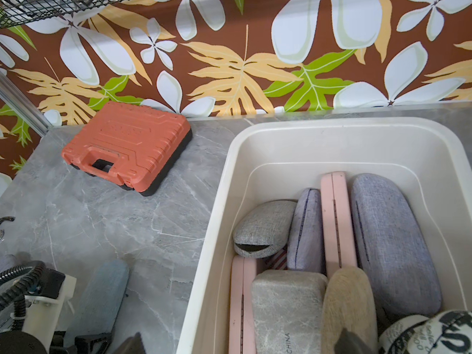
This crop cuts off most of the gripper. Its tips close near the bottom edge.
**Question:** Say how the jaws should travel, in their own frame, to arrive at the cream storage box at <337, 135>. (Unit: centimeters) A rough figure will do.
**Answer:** Right by 12 cm, up by 4 cm, forward by 22 cm.

